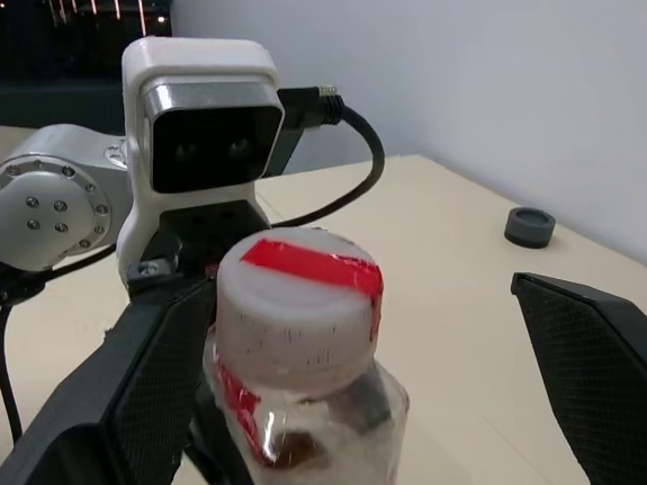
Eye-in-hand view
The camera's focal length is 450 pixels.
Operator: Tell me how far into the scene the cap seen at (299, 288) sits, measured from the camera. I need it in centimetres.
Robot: 10.2cm
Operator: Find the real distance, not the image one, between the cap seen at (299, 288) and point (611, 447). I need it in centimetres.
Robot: 6.5cm
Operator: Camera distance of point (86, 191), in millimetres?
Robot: 217mm
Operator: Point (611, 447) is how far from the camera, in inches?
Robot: 2.7in
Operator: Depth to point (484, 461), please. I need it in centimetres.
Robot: 33.4cm
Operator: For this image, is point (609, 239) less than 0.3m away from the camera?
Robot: Nope
